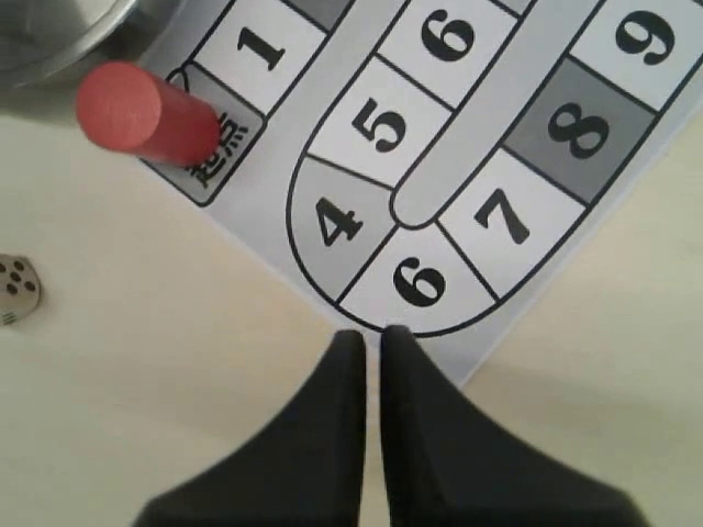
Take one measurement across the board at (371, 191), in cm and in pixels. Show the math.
Actual size ~ 19.8 cm
Endpoints: (178, 191), (626, 191)
Size in pixels = 626 - 178 = 448 px
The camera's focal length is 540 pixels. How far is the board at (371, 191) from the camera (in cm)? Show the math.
Depth = focal length * actual size / size in pixels = 540 * 19.8 / 448 = 23.9 cm
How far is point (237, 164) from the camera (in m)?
0.251
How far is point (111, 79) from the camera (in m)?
0.199
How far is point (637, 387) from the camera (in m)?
0.229
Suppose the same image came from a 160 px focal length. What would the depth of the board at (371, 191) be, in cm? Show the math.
Depth = focal length * actual size / size in pixels = 160 * 19.8 / 448 = 7.1 cm
